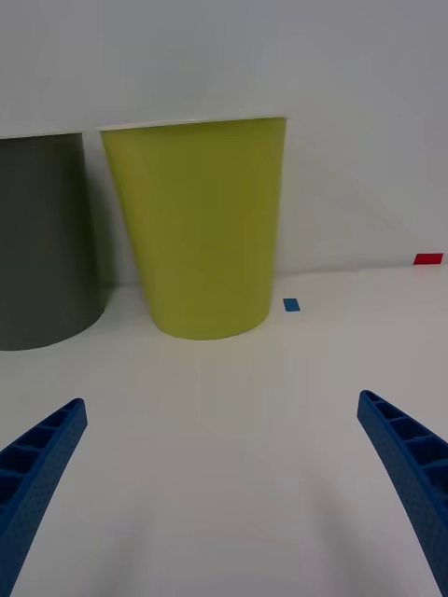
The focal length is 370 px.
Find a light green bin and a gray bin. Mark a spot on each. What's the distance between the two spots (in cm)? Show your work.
Light green bin: at (201, 234), depth ~ 36.0 cm
Gray bin: at (43, 242), depth ~ 38.6 cm
Difference across the image ~ 16.9 cm
Depth difference = 38.6 - 36.0 = 2.6 cm
Distance = sqrt(difference across the image**2 + depth difference**2) = sqrt(16.9**2 + 2.6**2) = 17.1 cm
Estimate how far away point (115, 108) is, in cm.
46.6
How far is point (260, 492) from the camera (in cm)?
24.7
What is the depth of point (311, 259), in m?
0.579
